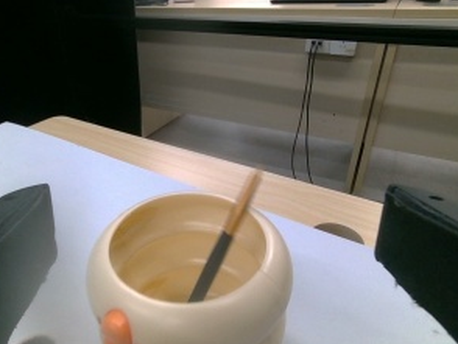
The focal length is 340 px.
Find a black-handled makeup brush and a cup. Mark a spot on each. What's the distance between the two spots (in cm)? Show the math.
Black-handled makeup brush: at (239, 209), depth ≈ 18.6 cm
Cup: at (155, 245), depth ≈ 21.0 cm
Gap in the image plane ≈ 5.4 cm
Depth gap = 21.0 - 18.6 = 2.4 cm
Straight-line distance = sqrt(gap in the image plane^2 + depth gap^2) = sqrt(5.4^2 + 2.4^2) = 5.9 cm
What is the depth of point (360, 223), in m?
0.35
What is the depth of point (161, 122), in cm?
215.6
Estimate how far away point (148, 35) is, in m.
1.63
